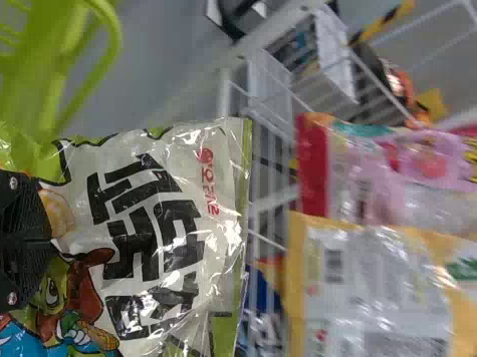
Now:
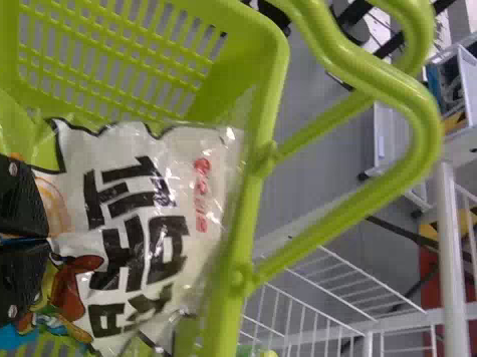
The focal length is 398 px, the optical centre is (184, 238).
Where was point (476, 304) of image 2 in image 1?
[282, 192]
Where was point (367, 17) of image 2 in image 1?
out of view
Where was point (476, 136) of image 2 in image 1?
[241, 47]
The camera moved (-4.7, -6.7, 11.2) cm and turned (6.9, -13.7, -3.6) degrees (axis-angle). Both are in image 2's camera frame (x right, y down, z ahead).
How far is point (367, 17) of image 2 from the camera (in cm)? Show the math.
In image 1: out of view, so can't triangulate
Depth by eye ≈ 246.1 cm
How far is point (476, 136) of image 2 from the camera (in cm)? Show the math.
In image 1: (241, 47)
Lens distortion: small
Corrected for the turn = (241, 47) rotated by (-6.9, 13.7, 3.6) degrees = (349, 99)
Shift in x = 349 − 476 = -127 px
Pixels from centre = 349 − 184 = 165 px
Depth = (focal length × move right − pixels from centre × move ahead) ÷ shift = (398 × (-4.7) − 165 × 11.2) ÷ (-127) = (-1870.6 − 1848) ÷ (-127) = -3718.6 ÷ (-127) = 29.3 cm
